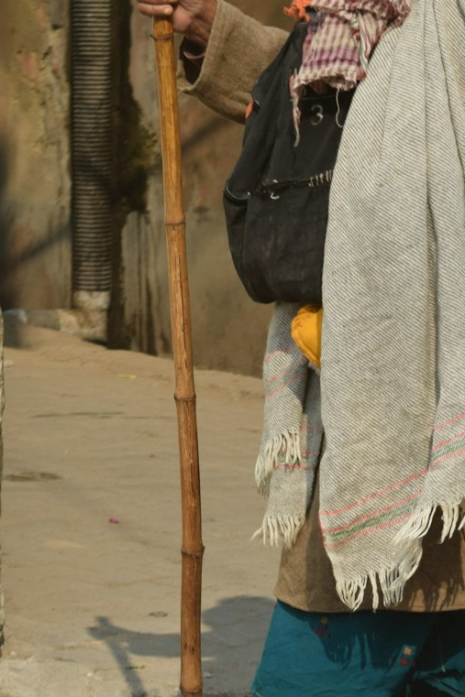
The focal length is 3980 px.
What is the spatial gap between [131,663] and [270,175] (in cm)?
263

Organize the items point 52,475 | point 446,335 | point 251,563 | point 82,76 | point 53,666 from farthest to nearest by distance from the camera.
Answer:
1. point 82,76
2. point 52,475
3. point 251,563
4. point 53,666
5. point 446,335

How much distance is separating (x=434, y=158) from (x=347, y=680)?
0.83 metres

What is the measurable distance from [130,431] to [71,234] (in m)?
4.80

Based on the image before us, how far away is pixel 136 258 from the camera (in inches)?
766

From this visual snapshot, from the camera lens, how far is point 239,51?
666 centimetres

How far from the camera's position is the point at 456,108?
5804mm

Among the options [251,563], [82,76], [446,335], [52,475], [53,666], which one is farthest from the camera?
[82,76]

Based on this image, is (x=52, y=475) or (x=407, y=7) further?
(x=52, y=475)

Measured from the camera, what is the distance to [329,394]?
19.3ft

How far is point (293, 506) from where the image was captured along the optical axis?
614 cm

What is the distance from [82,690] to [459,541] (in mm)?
2343

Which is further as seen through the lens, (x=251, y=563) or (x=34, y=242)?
(x=34, y=242)

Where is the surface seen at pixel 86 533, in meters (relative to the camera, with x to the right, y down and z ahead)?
(-0.42, 0.53, 11.45)

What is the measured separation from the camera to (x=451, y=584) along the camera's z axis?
598cm

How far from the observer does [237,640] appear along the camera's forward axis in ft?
29.9

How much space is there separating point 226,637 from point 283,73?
313cm

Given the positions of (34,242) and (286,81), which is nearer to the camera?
(286,81)

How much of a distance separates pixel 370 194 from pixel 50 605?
397 cm

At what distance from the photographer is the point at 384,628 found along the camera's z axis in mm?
6057

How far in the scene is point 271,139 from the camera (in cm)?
625

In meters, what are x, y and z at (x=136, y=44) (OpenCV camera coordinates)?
(-0.47, -1.48, 19.29)

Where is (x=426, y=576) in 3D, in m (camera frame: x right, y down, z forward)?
(0.29, 0.34, 5.98)
